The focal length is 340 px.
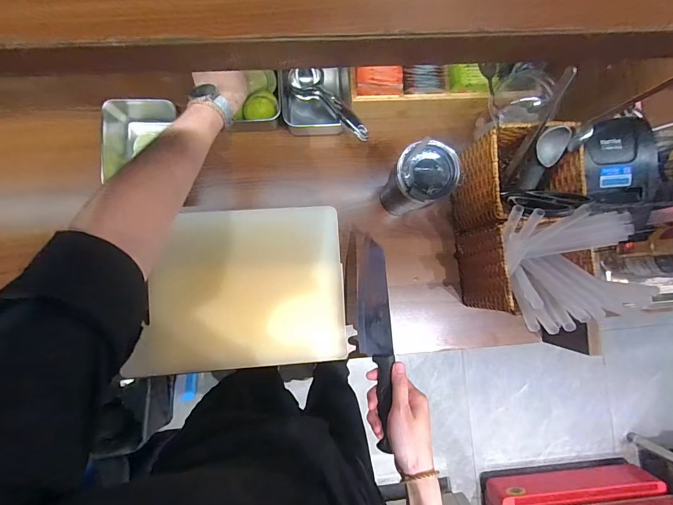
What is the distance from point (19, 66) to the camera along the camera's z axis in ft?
1.81

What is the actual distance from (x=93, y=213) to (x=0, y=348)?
0.421 feet

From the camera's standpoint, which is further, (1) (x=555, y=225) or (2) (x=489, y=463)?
(2) (x=489, y=463)

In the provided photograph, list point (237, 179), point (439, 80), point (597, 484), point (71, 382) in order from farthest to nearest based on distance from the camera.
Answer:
point (597, 484) > point (237, 179) > point (439, 80) > point (71, 382)

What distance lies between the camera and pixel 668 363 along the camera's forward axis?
1.42 metres

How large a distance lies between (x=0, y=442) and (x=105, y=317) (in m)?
0.09

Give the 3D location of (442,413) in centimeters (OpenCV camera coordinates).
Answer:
(40.6, 61.7, 132.1)

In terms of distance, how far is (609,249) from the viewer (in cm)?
66.5

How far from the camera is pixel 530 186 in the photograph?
0.51m

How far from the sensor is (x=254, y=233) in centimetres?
54.9

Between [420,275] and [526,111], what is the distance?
0.30 metres

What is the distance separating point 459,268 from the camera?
0.57 m

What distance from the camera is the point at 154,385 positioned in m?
0.89

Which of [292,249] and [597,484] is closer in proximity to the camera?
[292,249]

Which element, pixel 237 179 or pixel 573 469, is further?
pixel 573 469

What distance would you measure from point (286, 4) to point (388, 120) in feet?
2.38

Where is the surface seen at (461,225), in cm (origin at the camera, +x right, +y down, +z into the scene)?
(20.0, -4.3, 55.6)

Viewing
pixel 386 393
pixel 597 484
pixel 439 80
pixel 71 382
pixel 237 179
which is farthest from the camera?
pixel 597 484

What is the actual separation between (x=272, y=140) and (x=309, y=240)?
17.7 centimetres

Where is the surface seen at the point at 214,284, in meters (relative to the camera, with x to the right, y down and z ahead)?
(-0.190, 0.050, 0.531)

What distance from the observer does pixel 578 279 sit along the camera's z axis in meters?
0.46

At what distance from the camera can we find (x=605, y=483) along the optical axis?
128.8 cm

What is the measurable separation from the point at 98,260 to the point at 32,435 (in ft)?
0.39
